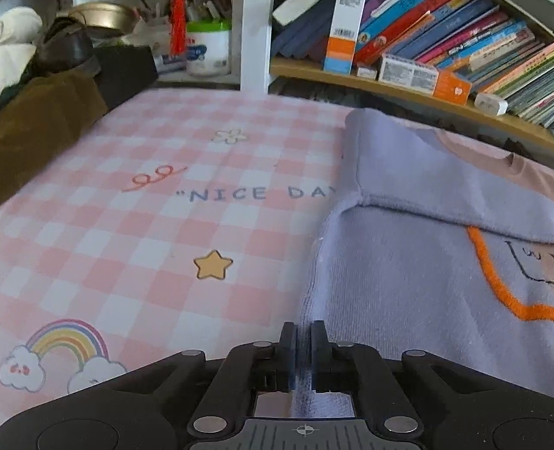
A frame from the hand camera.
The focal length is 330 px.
the pink checked cloth at (140, 229) range from camera (metres): 0.234
camera proximity the surface at (153, 375) vs the white post at (258, 19): surface at (153, 375)
lens-to-wooden bookshelf at (407, 91) distance (metres): 0.433
